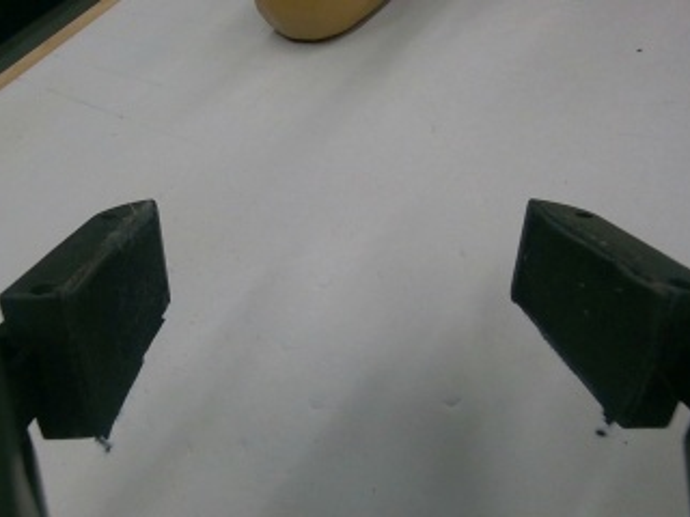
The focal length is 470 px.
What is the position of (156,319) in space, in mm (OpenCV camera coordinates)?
(-40, 13, 97)

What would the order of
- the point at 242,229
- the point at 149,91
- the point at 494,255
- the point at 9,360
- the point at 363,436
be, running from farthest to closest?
1. the point at 149,91
2. the point at 242,229
3. the point at 494,255
4. the point at 363,436
5. the point at 9,360

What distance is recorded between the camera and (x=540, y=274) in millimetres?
97

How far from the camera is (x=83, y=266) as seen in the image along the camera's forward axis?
7.2cm

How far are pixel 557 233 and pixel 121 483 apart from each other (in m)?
0.13

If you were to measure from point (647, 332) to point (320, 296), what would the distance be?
95 millimetres

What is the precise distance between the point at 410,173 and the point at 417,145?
1.5 cm

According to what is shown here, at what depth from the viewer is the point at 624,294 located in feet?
0.25

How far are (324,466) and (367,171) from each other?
0.350ft

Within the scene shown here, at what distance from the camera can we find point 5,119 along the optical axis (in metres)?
0.29

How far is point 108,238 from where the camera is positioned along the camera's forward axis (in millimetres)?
82

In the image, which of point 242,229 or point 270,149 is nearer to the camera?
point 242,229

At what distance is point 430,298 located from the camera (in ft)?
0.46

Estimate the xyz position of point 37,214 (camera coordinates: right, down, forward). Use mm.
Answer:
(-151, -22, 220)

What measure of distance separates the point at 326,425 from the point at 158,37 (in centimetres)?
29.1

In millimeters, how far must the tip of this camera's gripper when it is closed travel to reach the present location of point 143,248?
42

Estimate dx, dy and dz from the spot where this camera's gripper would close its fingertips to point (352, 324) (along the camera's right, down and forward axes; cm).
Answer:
(0.4, 2.4, 3.4)

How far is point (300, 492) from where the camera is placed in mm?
117

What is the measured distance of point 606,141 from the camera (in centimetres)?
16.0

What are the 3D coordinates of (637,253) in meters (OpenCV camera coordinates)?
(0.048, -0.001, 0.080)

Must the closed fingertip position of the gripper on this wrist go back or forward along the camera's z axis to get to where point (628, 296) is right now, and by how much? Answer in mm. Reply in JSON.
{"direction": "back", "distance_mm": 32}

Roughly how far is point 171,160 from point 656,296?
0.664 feet

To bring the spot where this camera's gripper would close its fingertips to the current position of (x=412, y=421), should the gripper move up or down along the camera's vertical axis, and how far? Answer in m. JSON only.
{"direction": "down", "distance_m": 0.046}

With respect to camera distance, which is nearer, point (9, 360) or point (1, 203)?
point (9, 360)

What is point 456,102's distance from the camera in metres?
0.19

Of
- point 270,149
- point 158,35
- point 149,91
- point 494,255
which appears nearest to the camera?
point 494,255
